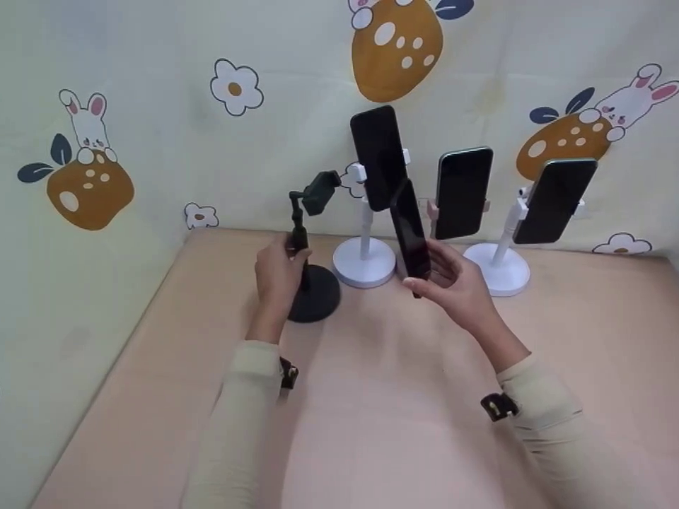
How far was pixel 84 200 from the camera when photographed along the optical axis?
52.0 centimetres

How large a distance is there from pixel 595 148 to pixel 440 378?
0.429 metres

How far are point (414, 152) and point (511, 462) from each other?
0.449 m

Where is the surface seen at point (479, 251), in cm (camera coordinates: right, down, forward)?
(28.3, -0.7, 75.5)

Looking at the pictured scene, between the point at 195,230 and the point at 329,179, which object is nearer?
the point at 329,179

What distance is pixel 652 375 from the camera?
578 mm

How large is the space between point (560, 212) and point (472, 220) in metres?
0.118

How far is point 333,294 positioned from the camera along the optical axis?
698mm

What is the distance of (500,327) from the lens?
0.439 m

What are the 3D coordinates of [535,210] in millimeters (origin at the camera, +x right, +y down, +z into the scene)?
(278, -63, 532)

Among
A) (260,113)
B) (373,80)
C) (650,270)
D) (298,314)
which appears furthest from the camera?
(650,270)

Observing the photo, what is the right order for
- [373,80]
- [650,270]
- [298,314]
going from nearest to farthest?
[373,80]
[298,314]
[650,270]

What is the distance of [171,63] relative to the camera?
22.10 inches

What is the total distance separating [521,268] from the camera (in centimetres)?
72.3

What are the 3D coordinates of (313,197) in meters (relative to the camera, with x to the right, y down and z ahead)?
(-0.035, -0.075, 0.488)

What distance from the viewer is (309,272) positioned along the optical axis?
0.724 meters

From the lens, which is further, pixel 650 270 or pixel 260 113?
pixel 650 270

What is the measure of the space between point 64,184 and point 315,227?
1.500ft

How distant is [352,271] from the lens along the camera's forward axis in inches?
28.30

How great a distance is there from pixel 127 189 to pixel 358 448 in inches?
20.97

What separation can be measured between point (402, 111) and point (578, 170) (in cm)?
24.8

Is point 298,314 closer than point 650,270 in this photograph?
Yes

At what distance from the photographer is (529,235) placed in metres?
0.567
